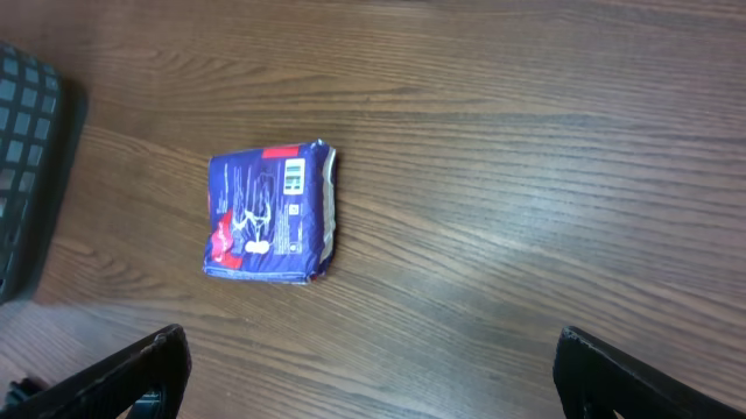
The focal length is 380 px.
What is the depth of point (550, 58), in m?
0.332
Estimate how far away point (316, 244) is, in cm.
33.1
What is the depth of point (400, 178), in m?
0.368
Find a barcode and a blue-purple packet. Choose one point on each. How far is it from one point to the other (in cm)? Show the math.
Barcode: pixel (294, 163), depth ≈ 34.3 cm
Blue-purple packet: pixel (271, 243), depth ≈ 33.7 cm
Gap in the image plane ≈ 7.5 cm
Depth gap = 34.3 − 33.7 = 0.6 cm
Total distance = √(gap in the image plane² + depth gap²) = √(7.5² + 0.6²) = 7.5 cm
